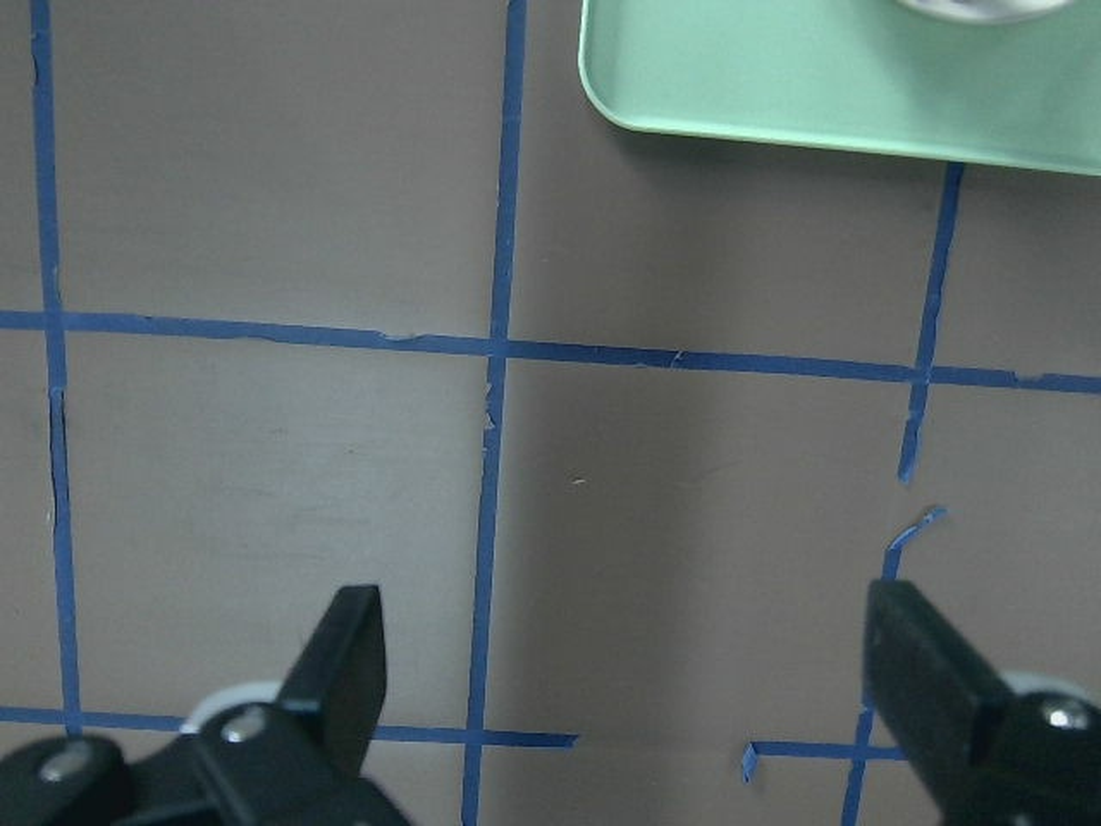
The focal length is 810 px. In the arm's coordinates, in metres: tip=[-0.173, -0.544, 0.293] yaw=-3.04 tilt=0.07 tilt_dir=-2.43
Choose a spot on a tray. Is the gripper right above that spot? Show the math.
Tray: at (826, 85)
Where the gripper would land: (568, 393)
Offset right in the picture ≈ 0.137 m
Offset up in the picture ≈ 0.159 m
Picture right, in the arm's axes = (cos(yaw), sin(yaw)) = (cos(-3.04), sin(-3.04)) = (-0.995, -0.101)
Picture up, in the arm's axes = (-sin(yaw), cos(yaw)) = (0.101, -0.995)
Move = offset right × picture right + offset up × picture up = 0.137 × (-0.995, -0.101) + 0.159 × (0.101, -0.995) = (-0.120, -0.172) m
New position = tip + move = (-0.173, -0.544) + (-0.120, -0.172) = (-0.293, -0.716) m
Distance to move = √((-0.120)² + (-0.172)²) = 0.210 m
Lined up (within 0.02 m)? 0.210 ≥ 0.02, so no
